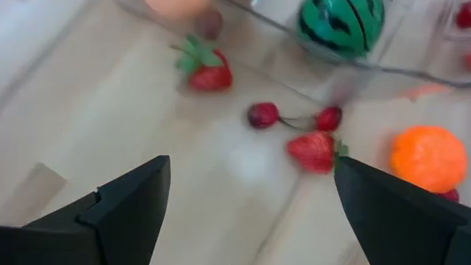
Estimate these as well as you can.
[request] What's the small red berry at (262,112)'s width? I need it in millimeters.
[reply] 24 mm
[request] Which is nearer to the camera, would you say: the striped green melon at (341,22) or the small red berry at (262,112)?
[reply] the striped green melon
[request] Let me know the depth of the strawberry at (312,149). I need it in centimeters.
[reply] 20.5 cm
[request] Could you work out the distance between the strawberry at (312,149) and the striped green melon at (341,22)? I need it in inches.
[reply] 3.5 in
